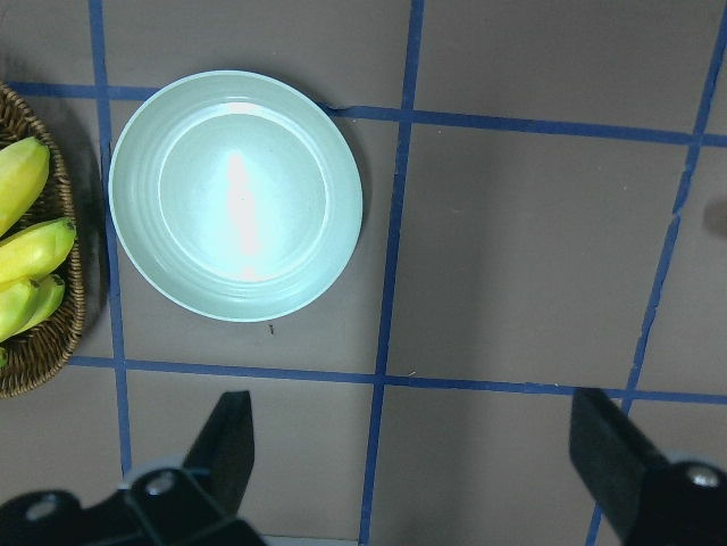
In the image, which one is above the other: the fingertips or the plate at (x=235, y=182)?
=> the plate at (x=235, y=182)
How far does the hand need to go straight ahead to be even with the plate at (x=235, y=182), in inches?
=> 11.1 inches
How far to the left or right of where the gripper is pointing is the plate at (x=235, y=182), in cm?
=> 12.8 centimeters left
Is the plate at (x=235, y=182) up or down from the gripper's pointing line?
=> up
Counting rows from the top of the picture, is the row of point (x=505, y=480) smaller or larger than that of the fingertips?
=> larger
